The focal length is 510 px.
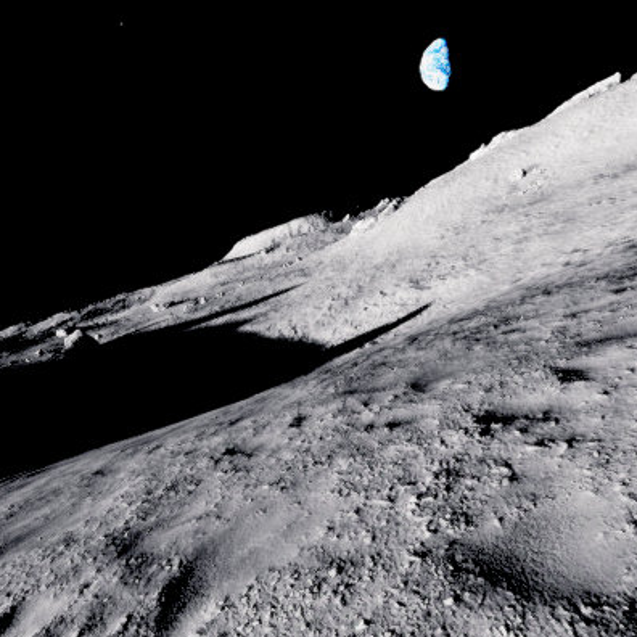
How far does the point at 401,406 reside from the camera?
21.4 feet

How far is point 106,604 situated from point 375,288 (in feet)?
160

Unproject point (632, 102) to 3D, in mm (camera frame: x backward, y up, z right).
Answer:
(-61798, 27830, 40573)

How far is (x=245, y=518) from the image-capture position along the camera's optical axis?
500 centimetres

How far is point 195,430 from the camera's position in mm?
11114

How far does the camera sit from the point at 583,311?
7.95m

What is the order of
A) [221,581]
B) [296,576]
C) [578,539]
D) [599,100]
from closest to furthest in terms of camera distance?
[578,539] → [296,576] → [221,581] → [599,100]

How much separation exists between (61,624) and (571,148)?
238 feet

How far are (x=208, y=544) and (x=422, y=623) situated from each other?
257 cm

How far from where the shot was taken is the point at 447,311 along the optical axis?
29.2 m

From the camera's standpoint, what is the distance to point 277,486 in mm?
5518

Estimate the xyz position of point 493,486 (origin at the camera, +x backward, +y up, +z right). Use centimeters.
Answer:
(-372, -125, 131)

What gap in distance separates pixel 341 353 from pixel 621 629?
32733mm

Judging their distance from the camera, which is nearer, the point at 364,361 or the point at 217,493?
the point at 217,493

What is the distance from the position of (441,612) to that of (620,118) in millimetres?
74212

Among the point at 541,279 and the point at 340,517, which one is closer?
the point at 340,517

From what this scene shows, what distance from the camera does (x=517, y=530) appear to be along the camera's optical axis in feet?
10.2

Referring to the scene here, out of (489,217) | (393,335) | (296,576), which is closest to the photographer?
(296,576)

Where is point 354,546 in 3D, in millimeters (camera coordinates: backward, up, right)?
(-3725, -1638, 281)

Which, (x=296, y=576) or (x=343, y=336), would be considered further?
(x=343, y=336)

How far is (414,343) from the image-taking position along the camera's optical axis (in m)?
12.6

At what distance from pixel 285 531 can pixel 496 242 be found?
44003 millimetres

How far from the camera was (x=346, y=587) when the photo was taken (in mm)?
3268
